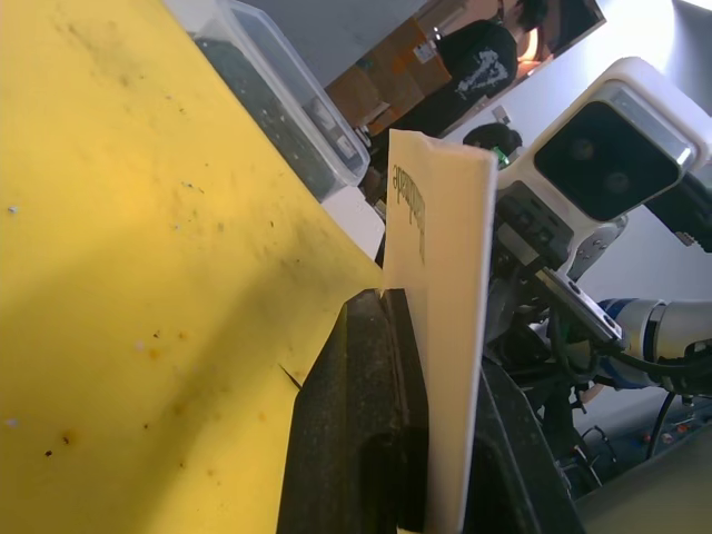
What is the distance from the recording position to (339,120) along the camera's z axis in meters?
0.436

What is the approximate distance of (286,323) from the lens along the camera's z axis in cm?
21.5

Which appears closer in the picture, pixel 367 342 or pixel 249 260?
pixel 367 342

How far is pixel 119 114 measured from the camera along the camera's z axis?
19.4 cm

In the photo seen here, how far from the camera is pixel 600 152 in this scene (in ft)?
0.549

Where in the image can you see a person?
(478, 67)

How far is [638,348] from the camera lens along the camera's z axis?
31.8cm

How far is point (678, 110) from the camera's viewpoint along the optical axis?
0.525 ft

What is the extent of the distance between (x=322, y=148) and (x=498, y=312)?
21.7cm

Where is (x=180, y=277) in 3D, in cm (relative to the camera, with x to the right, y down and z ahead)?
(-6.9, 0.4, 17.1)

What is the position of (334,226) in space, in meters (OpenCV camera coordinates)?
(-0.018, -0.033, 0.345)

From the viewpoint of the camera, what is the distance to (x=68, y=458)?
0.345 feet

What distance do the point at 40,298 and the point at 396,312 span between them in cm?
10.4

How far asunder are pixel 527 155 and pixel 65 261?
0.179 meters

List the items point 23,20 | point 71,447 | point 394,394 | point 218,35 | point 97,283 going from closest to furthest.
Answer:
point 394,394
point 71,447
point 97,283
point 23,20
point 218,35

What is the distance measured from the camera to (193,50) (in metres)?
0.298

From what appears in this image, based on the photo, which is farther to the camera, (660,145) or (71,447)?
(660,145)

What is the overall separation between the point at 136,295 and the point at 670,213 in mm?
210
